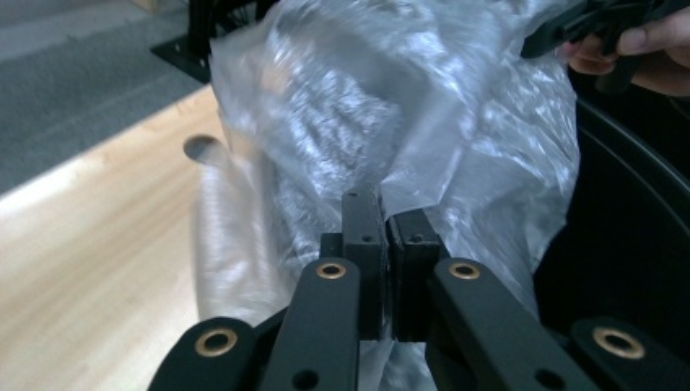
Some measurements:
depth of the surface at [166, 295]
Answer in a sentence. -> I'd estimate 33.9 cm.
Would you say the surface at [157, 321] lies more than 20 cm from where the camera is? -> Yes.
does the surface at [46, 124] exceed 300 cm in distance from the camera -> No.
Not the pixel distance, the real one: how far is the surface at [150, 329] from the surface at [41, 54]? Tell me briefly. -> Close to 155.9 cm.
Can you tell how far the surface at [150, 329] is from the camera? Tell me briefly. -> Maybe 31.8 cm.
What is the direct line distance between the surface at [166, 295] and the surface at [157, 321]? Tell me briefly. -> roughly 2.5 cm
whats closer to the camera the surface at [41, 54] or the surface at [205, 101]
Tell me briefly. -> the surface at [205, 101]
Check whether the distance from the camera to the surface at [109, 87] is below 60 cm. -> No.
